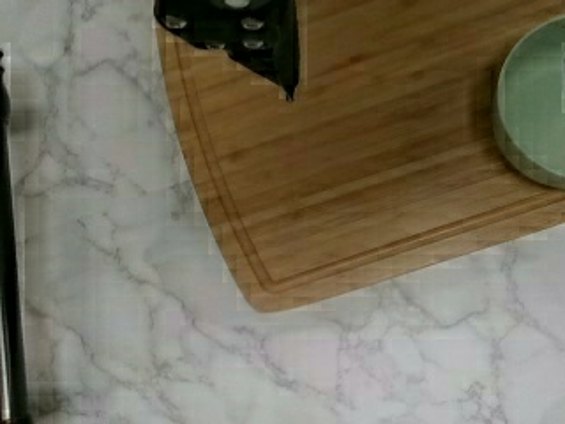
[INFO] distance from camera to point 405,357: 39.9 cm
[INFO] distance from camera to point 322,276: 40.3 cm
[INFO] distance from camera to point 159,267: 44.2 cm
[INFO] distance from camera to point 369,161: 40.3 cm
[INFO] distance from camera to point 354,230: 40.0 cm
